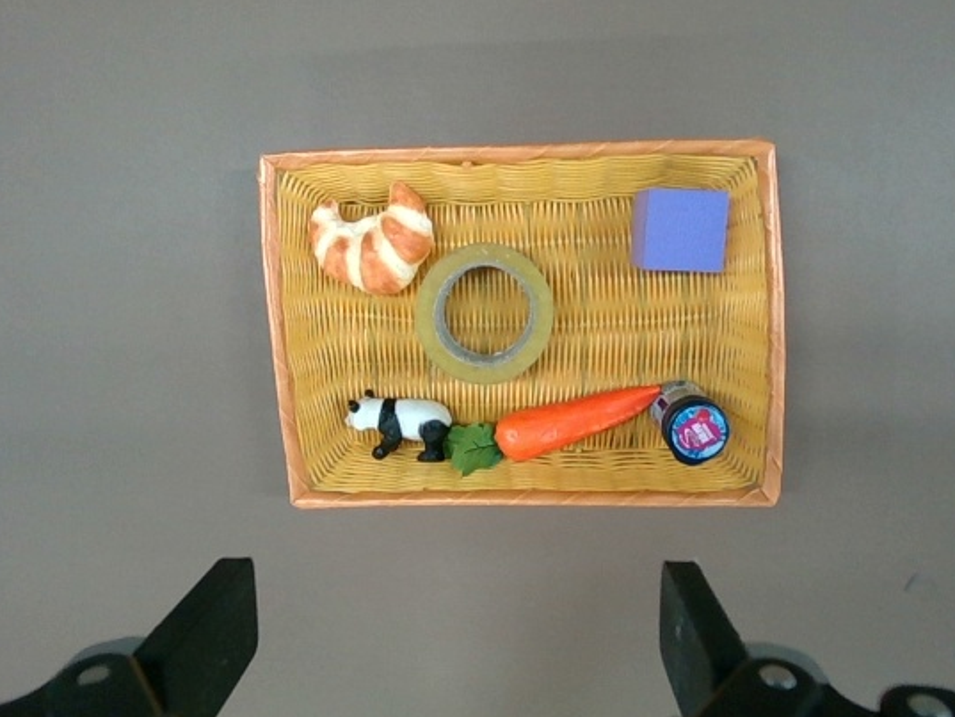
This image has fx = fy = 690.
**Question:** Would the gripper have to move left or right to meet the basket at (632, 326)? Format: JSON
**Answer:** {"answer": "right"}

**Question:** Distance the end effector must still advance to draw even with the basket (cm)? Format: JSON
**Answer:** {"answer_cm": 42.9}

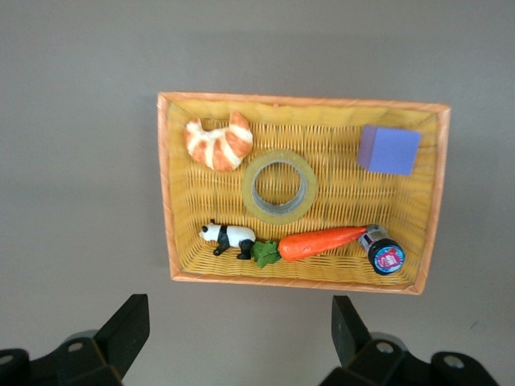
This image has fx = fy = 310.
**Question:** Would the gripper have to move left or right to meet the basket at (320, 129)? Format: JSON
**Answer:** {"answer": "right"}

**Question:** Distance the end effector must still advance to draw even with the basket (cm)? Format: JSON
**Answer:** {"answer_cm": 33.2}

